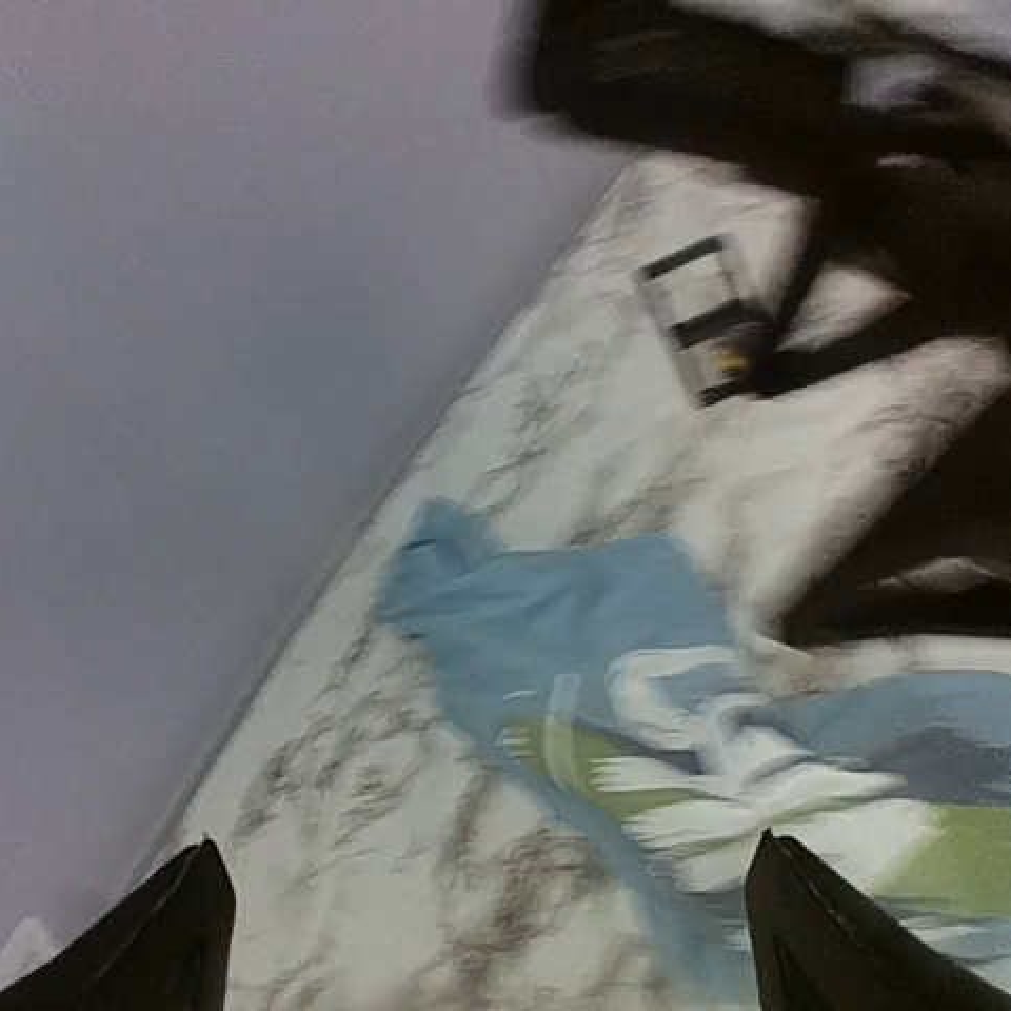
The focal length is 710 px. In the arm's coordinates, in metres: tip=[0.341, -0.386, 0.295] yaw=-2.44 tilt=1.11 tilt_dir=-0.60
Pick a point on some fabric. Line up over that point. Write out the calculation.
Fabric: pixel (972, 795)
Going straight down, the gripper lands at: (769, 911)
Offset right in the picture ≈ 0.103 m
Offset up in the picture ≈ 0.028 m
Picture right, in the arm's axes = (cos(yaw), sin(yaw)) = (cos(-2.44), sin(-2.44)) = (-0.764, -0.645)
Picture up, in the arm's axes = (-sin(yaw), cos(yaw)) = (0.645, -0.764)
Move = offset right * picture right + offset up * picture up = 0.103 * (-0.764, -0.645) + 0.028 * (0.645, -0.764) = (-0.061, -0.088) m
Target = tip + move = (0.341, -0.386) + (-0.061, -0.088) = (0.280, -0.474) m
Distance to move = sqrt((-0.061)^2 + (-0.088)^2) = 0.107 m
Already lined up (within 0.02 m)? 0.107 >= 0.02, so no
